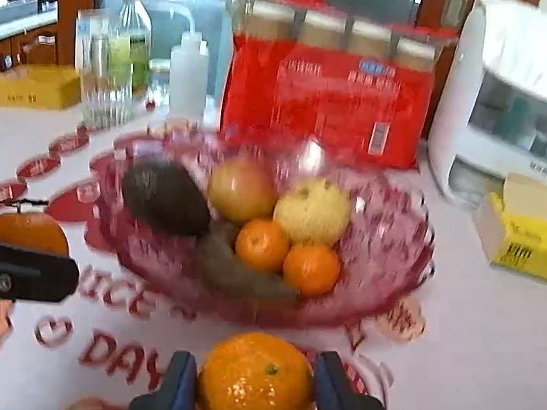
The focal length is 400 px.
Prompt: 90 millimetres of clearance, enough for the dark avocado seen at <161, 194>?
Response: yes

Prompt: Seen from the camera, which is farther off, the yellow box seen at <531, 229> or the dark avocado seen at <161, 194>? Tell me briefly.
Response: The yellow box is the farther one.

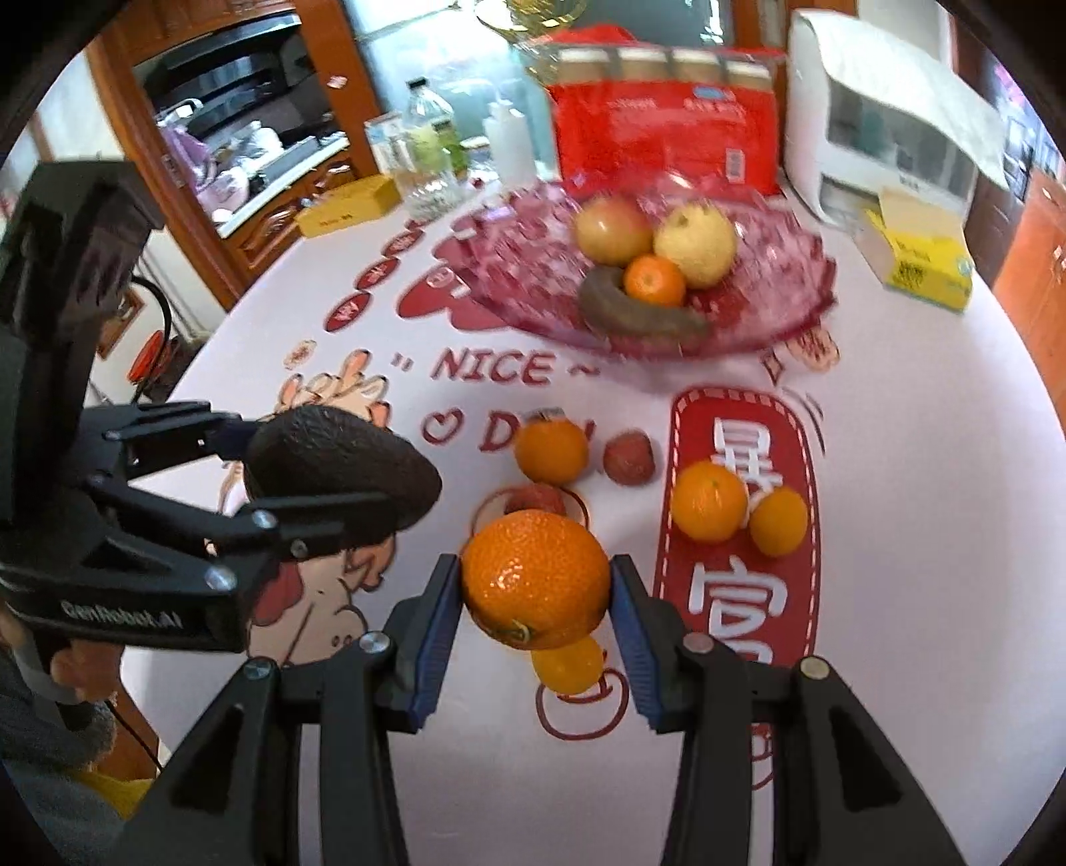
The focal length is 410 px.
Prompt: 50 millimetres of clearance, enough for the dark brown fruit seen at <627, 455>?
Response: yes

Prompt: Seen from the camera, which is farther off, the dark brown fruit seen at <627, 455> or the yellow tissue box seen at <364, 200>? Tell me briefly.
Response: The yellow tissue box is the farther one.

